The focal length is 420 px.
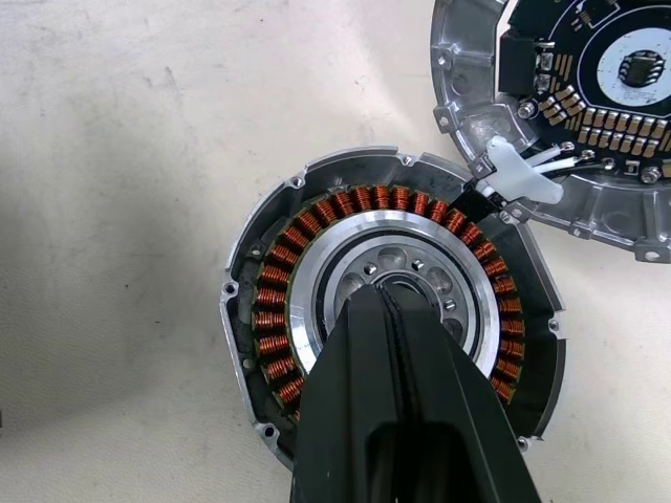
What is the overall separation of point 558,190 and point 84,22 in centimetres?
16.6

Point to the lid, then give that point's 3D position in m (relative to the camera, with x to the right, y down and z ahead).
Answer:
[472, 94], at (0.038, -0.043, 0.112)

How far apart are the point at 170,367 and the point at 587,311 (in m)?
0.146

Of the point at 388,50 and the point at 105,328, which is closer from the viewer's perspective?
the point at 105,328

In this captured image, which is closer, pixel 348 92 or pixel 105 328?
pixel 105 328

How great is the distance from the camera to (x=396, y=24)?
0.580ft

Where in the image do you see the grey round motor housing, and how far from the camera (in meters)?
(243, 313), 0.107 meters

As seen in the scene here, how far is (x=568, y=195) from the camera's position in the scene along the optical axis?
0.112 m

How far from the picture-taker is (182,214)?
13.1 centimetres

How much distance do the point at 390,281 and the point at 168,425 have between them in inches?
2.87

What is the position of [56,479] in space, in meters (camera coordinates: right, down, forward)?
(-0.070, 0.058, 0.104)

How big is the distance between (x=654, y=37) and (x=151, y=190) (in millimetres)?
134

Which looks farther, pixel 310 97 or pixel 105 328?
pixel 310 97

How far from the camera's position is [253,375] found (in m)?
0.100

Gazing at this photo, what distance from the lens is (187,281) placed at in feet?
0.412

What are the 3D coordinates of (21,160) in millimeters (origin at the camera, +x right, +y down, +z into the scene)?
(-95, -28, 125)

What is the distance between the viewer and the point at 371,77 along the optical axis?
0.165 metres

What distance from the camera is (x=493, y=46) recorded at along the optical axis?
0.335 ft

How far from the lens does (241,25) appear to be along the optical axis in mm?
159

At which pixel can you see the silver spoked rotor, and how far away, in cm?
[315, 276], 11.2 cm
